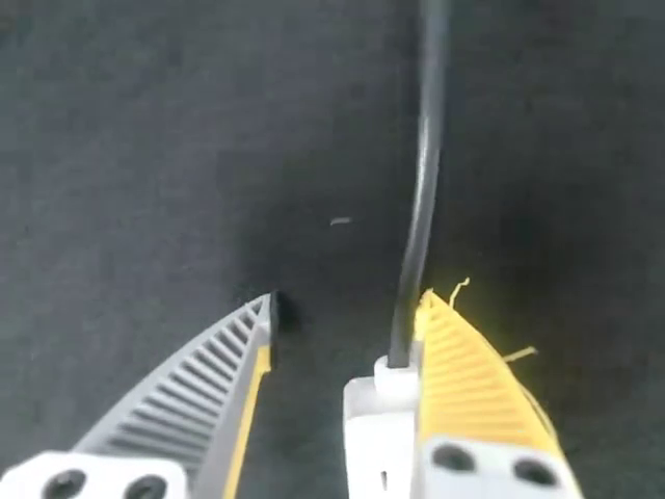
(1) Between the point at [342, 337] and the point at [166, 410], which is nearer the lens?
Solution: The point at [166, 410].
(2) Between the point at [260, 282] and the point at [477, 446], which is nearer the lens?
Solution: The point at [477, 446].
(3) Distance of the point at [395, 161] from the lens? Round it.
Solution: About 4 in.
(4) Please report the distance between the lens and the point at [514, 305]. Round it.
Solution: About 5 in.
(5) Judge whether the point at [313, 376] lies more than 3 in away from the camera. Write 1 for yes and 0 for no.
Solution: 1
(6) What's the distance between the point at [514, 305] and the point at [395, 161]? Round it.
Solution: About 2 in.
